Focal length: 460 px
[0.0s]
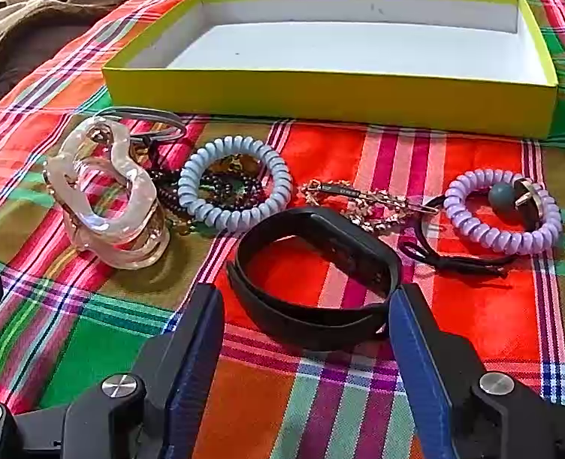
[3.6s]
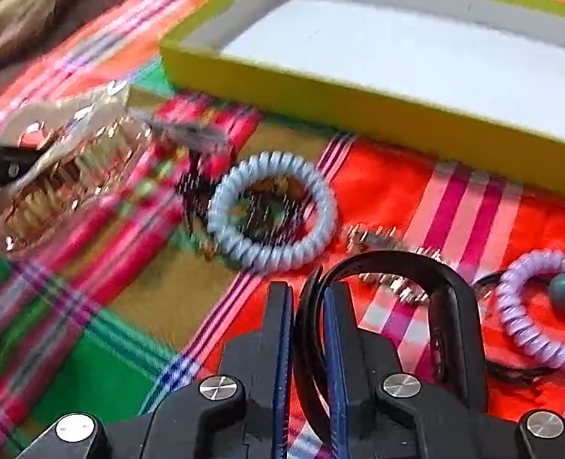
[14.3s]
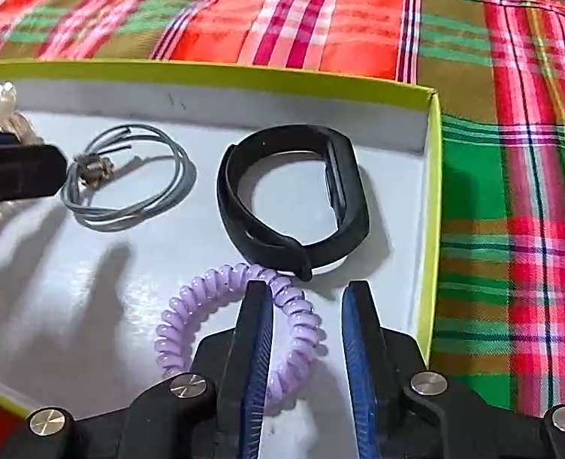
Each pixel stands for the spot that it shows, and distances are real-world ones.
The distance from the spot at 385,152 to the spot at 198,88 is 3.5 inches.
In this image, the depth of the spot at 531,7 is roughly 9.8 inches.
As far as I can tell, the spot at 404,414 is 3.1 inches from the camera.
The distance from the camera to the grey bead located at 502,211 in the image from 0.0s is 7.5 inches.
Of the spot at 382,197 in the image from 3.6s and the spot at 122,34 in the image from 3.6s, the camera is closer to the spot at 382,197 in the image from 3.6s.
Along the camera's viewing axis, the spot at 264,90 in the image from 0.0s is 9.9 inches out.
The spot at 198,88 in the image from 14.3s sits 7.9 inches from the camera.
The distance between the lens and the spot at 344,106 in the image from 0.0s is 9.6 inches.
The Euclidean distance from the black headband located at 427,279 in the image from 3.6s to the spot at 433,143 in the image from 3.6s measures 3.8 inches.
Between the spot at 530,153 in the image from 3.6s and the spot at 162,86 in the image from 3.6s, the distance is 8.7 inches.
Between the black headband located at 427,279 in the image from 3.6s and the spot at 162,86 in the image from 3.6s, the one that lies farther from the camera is the spot at 162,86 in the image from 3.6s.
